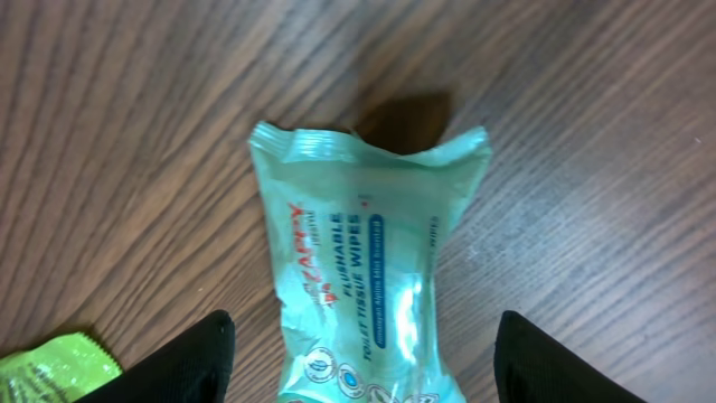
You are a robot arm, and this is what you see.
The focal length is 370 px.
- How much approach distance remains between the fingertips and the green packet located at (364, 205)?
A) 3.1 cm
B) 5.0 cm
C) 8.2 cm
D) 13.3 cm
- A
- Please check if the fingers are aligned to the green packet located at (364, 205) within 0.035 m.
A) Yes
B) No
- A
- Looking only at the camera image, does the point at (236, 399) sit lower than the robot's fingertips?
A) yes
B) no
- A
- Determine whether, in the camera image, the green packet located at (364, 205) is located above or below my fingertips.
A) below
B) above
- B
